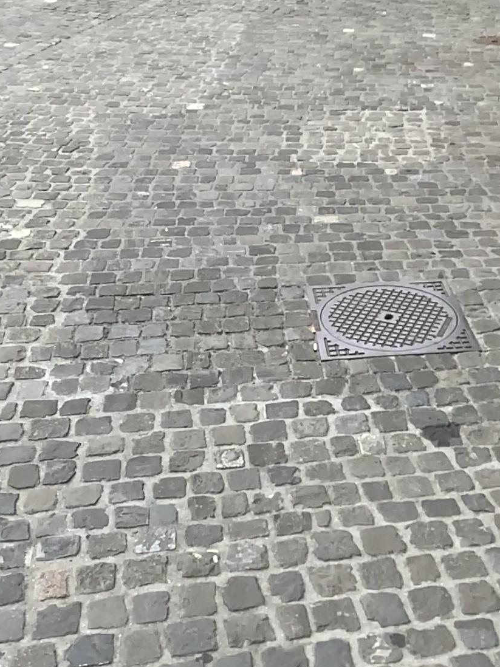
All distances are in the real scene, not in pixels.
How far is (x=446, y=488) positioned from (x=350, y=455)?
0.27 meters

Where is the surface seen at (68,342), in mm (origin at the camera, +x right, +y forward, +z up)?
(-586, 3171, -26)

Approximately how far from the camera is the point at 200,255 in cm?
373

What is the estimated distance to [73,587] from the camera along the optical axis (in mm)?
2180

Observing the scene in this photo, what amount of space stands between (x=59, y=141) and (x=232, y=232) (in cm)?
147

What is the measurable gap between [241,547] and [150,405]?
2.22 feet

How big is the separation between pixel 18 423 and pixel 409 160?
2557 mm

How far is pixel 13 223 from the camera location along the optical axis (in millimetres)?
4029

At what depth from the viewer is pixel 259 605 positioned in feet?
6.92

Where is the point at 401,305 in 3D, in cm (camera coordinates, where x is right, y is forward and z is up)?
(52, 333, 10)

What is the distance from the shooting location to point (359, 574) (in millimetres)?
2179

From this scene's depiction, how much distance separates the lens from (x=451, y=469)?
2.52m

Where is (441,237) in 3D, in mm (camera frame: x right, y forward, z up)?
(767, 3817, 384)

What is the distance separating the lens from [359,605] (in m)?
2.10

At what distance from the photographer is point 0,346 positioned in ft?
10.3

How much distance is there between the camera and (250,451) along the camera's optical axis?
261 cm
